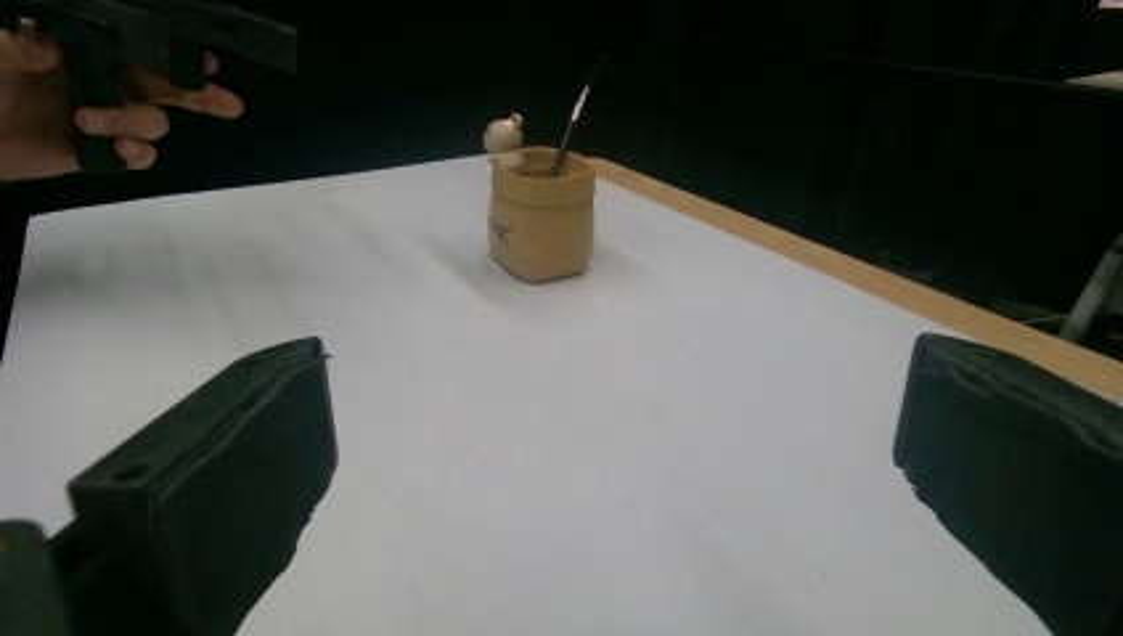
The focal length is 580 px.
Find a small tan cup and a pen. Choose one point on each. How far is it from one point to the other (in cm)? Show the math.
Small tan cup: pixel (538, 218), depth ≈ 38.8 cm
Pen: pixel (562, 149), depth ≈ 41.6 cm
Difference in the image plane ≈ 5.7 cm
Depth difference = 41.6 - 38.8 = 2.8 cm
Distance = √(difference in the image plane² + depth difference²) = √(5.7² + 2.8²) = 6.4 cm
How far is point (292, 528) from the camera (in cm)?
7.5
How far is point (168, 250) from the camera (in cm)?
42.9
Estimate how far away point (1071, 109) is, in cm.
85.6
